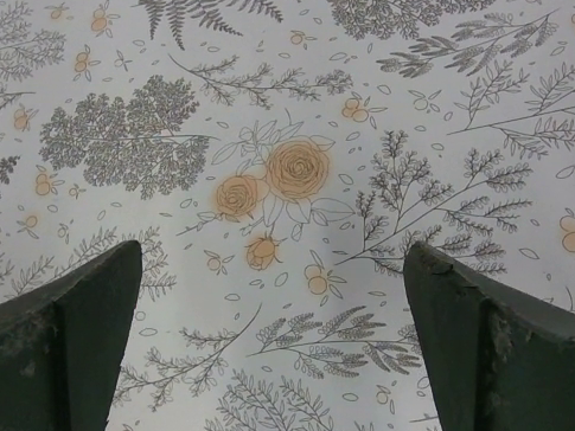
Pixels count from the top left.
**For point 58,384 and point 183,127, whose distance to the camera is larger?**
point 183,127

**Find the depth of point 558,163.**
0.258 m

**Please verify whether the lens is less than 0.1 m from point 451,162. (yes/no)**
no

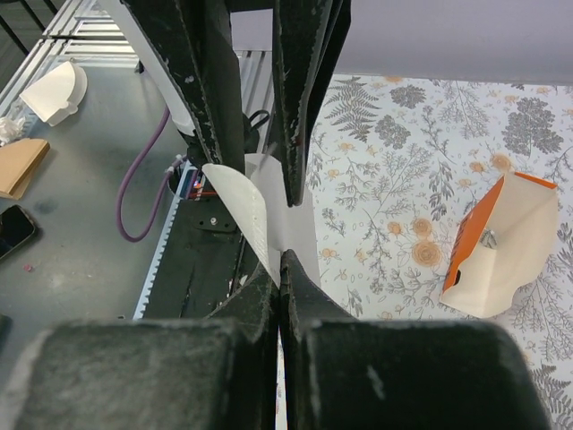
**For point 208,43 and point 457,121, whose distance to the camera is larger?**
point 457,121

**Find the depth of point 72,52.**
0.771 m

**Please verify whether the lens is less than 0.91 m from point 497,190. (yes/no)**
yes

